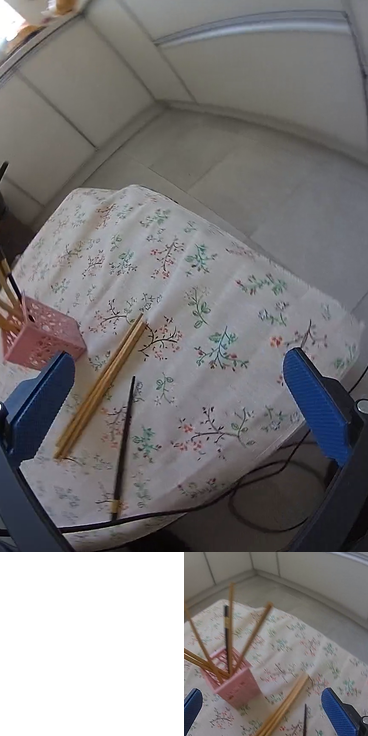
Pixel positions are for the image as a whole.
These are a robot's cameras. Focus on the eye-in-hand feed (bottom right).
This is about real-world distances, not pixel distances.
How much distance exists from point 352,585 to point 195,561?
109.9cm

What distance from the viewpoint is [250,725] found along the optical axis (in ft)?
0.833

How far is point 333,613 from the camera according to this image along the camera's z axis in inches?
33.89

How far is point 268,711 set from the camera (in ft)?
0.891

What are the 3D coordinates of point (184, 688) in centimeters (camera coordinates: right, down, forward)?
(-23.5, 11.4, 31.4)

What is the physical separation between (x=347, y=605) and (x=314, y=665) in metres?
0.577

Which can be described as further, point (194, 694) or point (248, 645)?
point (248, 645)

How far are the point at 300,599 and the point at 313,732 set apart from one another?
0.895 metres

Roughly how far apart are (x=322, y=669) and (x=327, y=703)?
235mm

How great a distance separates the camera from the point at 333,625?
79.3 cm

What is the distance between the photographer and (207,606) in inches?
42.26

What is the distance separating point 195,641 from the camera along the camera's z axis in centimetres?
41.8

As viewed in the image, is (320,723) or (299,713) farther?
(299,713)

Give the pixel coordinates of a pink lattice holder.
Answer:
[236, 684]

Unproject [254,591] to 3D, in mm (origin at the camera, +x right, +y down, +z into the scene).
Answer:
(-171, -424, 1130)

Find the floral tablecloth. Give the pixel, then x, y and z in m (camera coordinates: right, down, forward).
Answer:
[310, 646], at (0.089, 0.005, 0.371)

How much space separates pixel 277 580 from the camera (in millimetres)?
1159

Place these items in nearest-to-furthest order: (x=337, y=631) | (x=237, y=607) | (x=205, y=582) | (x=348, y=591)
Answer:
(x=237, y=607), (x=348, y=591), (x=337, y=631), (x=205, y=582)

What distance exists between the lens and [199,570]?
96.6 cm
